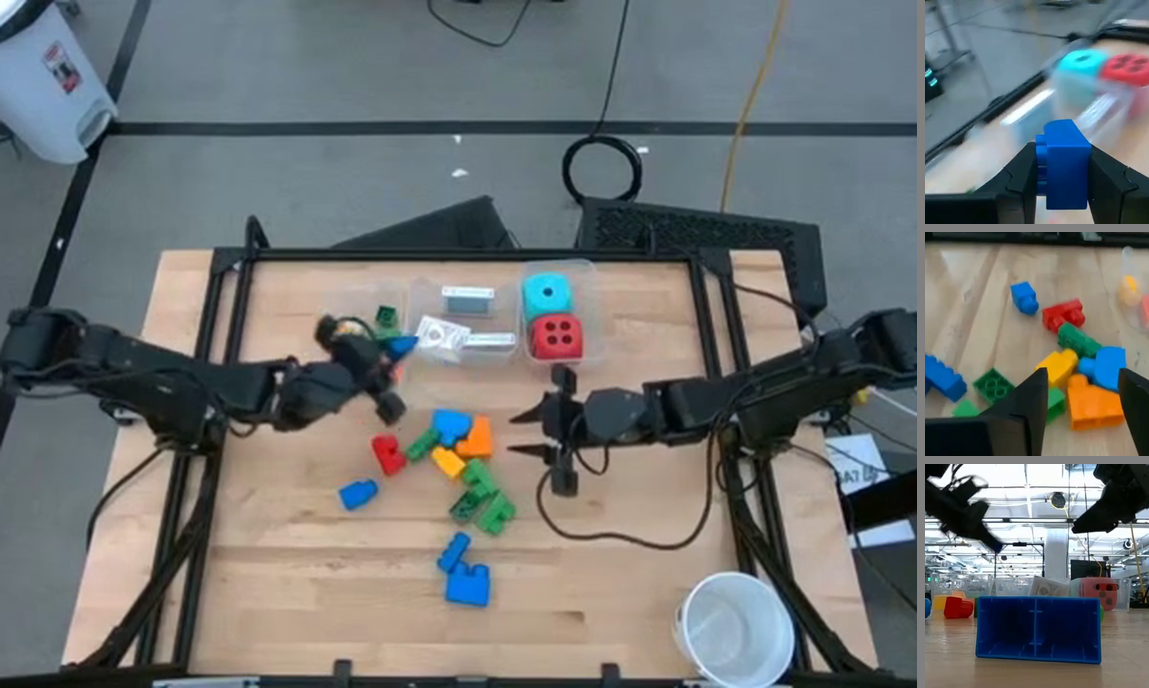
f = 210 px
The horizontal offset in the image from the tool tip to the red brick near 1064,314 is 1.4 cm left.
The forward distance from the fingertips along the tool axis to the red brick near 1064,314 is 22.0 cm.
